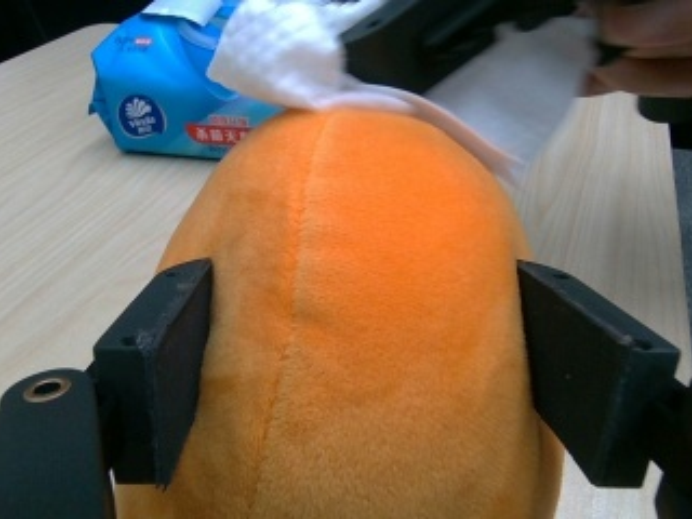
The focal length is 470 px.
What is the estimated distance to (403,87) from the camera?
11.1 centimetres

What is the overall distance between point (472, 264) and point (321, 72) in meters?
0.055

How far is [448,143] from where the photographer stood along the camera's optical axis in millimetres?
97

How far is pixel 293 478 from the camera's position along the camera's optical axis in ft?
0.202

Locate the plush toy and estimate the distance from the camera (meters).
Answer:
(347, 269), 0.073 meters

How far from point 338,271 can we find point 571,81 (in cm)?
9.1

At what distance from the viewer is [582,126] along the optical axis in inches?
13.12

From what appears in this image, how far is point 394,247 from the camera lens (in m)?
0.076

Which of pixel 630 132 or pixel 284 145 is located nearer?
pixel 284 145

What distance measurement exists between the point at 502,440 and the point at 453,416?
0.010 m

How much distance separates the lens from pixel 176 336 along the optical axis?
0.067 metres

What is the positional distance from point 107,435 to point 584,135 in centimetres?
34.5

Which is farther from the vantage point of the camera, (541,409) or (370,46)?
(370,46)

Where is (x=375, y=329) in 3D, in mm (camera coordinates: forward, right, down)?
(71, 4, 10)

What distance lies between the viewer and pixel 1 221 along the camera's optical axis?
10.60 inches

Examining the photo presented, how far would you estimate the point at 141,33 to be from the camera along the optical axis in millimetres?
288

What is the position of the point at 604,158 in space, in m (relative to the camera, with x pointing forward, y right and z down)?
(0.303, 0.162, -0.063)

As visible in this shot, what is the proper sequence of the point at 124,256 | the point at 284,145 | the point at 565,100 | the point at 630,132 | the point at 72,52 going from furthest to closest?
the point at 72,52 > the point at 630,132 > the point at 124,256 > the point at 565,100 > the point at 284,145
